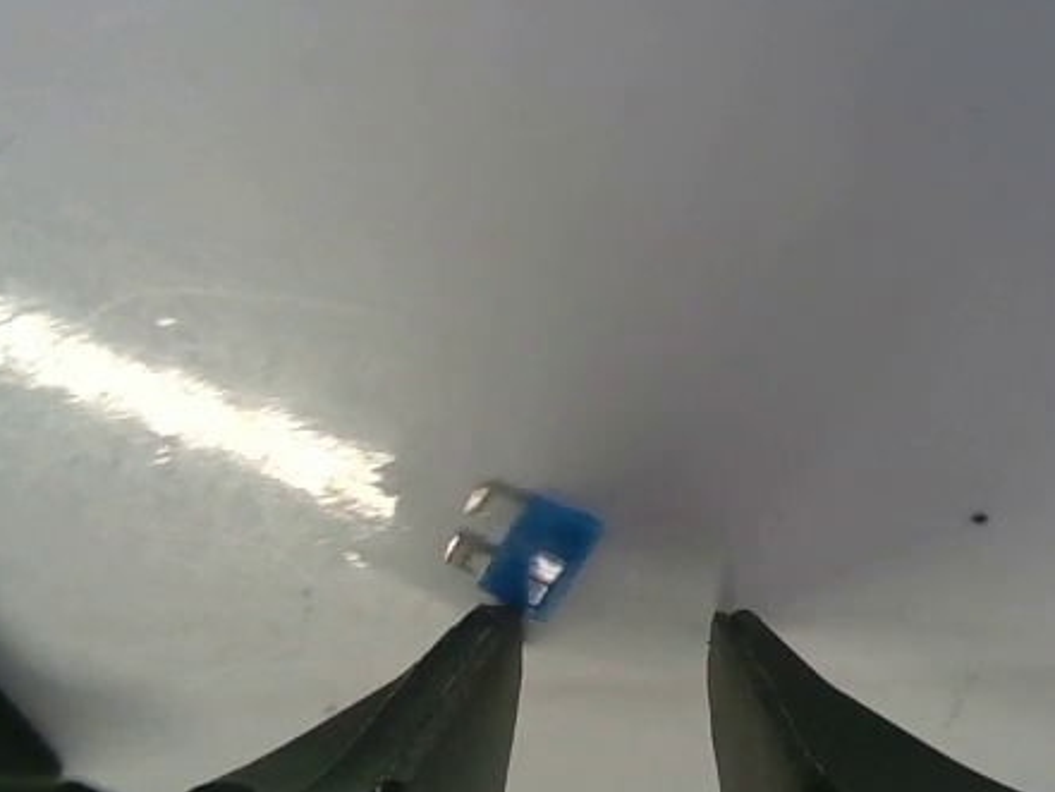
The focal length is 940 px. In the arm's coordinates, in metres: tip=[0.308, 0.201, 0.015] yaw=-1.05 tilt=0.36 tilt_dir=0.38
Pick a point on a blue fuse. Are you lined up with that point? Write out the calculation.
Blue fuse: at (525, 568)
Spot straight below the gripper: (595, 616)
Gap right in the image ≈ -0.011 m
Gap up in the image ≈ 0.010 m
Image right, in the arm's axes = (cos(yaw), sin(yaw)) = (cos(-1.05), sin(-1.05)) = (0.498, -0.867)
Image up, in the arm's axes = (-sin(yaw), cos(yaw)) = (0.867, 0.498)
Move = gap right * image right + gap up * image up = -0.011 * (0.498, -0.867) + 0.010 * (0.867, 0.498) = (0.003, 0.015) m
Target = tip + move = (0.308, 0.201) + (0.003, 0.015) = (0.311, 0.216) m
Length of the move = sqrt(0.003^2 + 0.015^2) = 0.015 m
Lined up (within 0.02 m)? 0.015 < 0.02, so yes
